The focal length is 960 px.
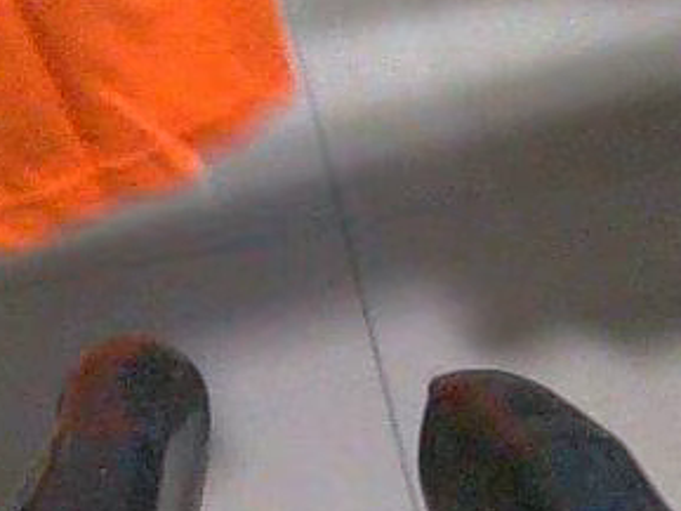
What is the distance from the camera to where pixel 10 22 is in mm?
288

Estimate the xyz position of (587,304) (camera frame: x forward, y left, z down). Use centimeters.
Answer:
(93.4, -23.1, 4.9)

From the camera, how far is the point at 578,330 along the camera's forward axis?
91.5 cm

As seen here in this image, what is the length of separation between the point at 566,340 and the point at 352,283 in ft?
0.697

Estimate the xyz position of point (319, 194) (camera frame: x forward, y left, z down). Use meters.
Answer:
(1.064, 0.026, -0.066)

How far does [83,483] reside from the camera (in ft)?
0.223

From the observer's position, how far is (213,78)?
33.7cm

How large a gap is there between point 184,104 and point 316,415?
0.571 meters

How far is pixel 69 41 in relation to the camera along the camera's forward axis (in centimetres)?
30.1

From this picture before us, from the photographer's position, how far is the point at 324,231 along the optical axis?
102.3 centimetres

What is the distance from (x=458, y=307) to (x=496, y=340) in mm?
52

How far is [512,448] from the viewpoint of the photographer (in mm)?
79

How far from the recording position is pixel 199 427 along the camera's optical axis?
10.3 cm

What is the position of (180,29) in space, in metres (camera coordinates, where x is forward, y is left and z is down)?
(0.322, 0.054, -0.075)

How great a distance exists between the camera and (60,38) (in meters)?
0.299
